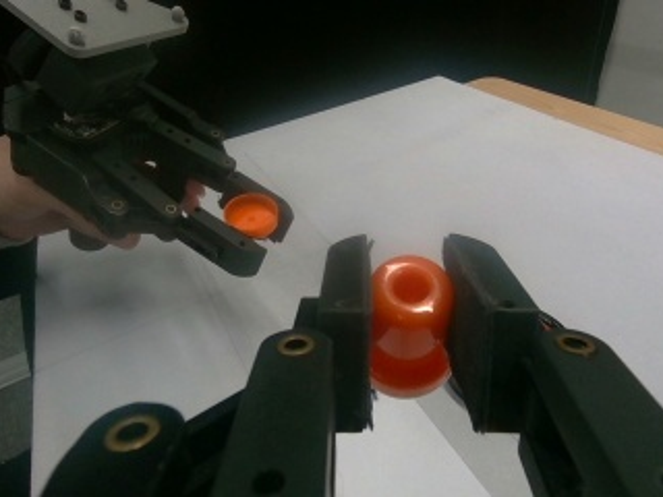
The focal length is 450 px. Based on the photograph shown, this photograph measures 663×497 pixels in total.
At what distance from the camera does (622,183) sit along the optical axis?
1.154ft

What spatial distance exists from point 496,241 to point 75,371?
0.280 metres

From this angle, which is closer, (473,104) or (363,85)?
(473,104)

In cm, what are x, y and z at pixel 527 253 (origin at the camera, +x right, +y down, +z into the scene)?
(13.5, 0.4, 30.0)

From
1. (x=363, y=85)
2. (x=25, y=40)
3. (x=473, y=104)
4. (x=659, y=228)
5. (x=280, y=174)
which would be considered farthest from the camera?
(x=363, y=85)

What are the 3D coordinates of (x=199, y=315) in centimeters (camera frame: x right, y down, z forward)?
(-8.3, 4.3, 29.6)

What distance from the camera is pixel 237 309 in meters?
0.296

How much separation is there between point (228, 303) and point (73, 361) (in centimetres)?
9.4

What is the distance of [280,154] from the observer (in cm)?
46.8

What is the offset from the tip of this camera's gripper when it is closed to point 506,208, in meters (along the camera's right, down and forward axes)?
(0.120, -0.038, 0.234)

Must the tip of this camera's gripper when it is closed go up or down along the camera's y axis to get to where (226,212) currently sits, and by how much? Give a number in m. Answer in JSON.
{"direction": "up", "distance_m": 0.024}

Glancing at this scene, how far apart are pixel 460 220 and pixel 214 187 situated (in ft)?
0.610

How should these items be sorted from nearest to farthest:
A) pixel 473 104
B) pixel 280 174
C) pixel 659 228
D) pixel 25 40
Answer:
pixel 25 40 → pixel 659 228 → pixel 280 174 → pixel 473 104

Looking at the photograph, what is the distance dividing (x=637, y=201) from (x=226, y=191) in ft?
0.996

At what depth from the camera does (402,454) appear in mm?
203

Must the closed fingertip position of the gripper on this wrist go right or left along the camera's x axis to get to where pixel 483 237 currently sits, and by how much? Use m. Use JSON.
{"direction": "right", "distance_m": 0.093}

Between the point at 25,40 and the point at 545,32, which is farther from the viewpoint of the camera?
the point at 545,32

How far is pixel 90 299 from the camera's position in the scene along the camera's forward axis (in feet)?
1.063

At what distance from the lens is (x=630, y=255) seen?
0.928 feet

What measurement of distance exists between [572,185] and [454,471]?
0.266m

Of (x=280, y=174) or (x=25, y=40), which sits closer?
(x=25, y=40)

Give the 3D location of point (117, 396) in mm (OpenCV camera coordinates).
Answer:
(-116, 81, 254)

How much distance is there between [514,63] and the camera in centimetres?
113.3

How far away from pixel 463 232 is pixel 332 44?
0.432 metres

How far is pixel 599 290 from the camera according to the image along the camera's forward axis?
0.863 ft

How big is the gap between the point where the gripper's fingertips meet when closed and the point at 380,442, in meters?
0.130

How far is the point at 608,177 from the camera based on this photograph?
14.25 inches
